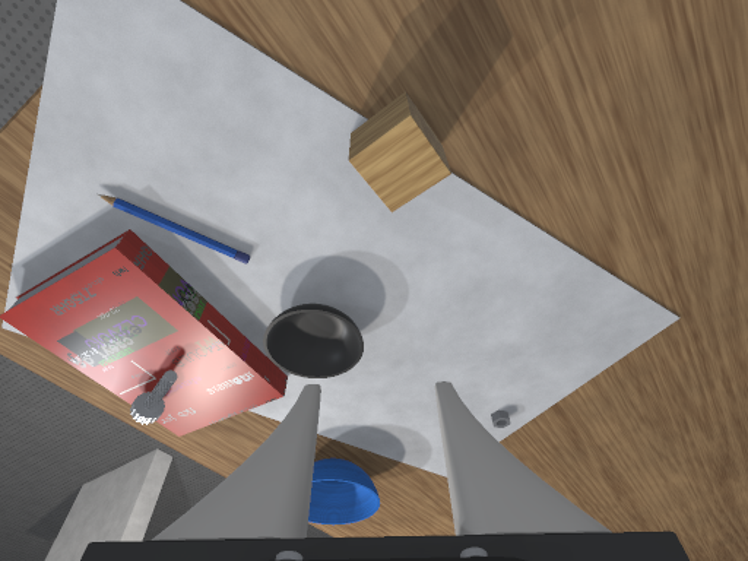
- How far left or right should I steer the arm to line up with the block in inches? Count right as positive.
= 0.6
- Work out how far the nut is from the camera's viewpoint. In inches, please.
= 19.8
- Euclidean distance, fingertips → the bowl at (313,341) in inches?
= 12.1
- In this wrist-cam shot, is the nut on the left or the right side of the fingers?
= right
